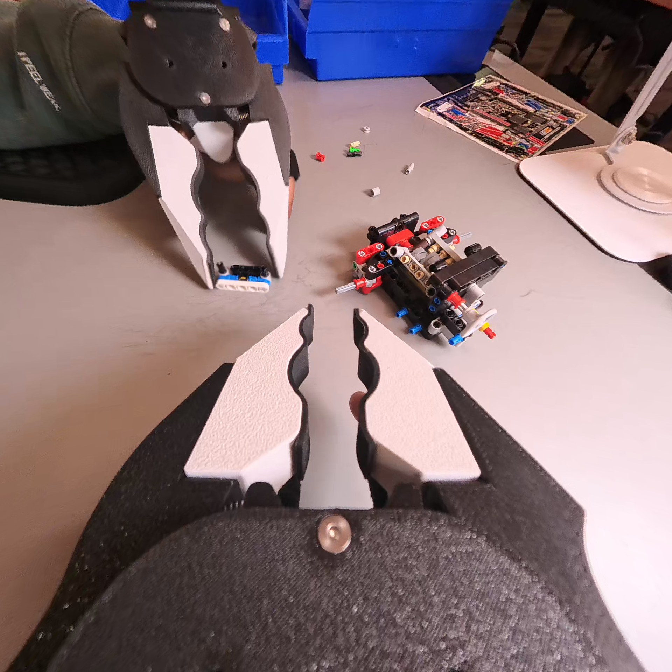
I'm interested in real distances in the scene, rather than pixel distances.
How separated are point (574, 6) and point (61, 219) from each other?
2.177 meters

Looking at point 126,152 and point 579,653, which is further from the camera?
point 126,152

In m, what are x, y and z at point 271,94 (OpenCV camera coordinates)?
(-0.042, -0.158, 0.185)

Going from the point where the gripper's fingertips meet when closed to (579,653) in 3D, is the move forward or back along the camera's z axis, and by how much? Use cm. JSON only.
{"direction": "back", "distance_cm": 11.5}

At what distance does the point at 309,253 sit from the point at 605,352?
0.239 m

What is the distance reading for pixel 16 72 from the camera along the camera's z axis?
0.703 feet

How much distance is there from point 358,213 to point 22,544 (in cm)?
30.8

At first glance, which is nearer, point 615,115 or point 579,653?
point 579,653

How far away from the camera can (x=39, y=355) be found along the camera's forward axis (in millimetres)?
182

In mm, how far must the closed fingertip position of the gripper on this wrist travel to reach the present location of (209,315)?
106

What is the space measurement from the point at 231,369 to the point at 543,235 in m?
0.311

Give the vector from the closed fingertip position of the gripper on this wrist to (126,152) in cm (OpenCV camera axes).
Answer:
(-19.8, -15.9, 11.4)

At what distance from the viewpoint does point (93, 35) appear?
0.680ft

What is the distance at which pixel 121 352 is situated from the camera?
187 mm

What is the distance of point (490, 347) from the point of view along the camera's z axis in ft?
0.674

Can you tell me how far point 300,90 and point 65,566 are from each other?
0.520 metres

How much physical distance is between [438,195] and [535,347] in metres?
0.180

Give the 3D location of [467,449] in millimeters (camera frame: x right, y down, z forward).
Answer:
(32, 27, 68)

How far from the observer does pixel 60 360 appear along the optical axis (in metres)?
0.181

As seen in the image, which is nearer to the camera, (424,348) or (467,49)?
(424,348)

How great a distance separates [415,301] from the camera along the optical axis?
0.674 feet

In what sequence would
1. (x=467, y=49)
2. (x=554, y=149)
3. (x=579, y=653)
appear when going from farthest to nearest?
(x=467, y=49) > (x=554, y=149) > (x=579, y=653)

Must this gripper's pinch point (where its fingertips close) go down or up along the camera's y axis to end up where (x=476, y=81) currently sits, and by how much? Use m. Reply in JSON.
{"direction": "up", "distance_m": 0.382}

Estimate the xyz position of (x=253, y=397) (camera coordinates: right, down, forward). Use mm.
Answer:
(-24, 18, 82)

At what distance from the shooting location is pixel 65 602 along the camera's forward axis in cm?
4.5

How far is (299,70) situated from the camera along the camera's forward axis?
42.1 cm

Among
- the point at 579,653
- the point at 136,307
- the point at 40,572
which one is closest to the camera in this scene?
the point at 579,653
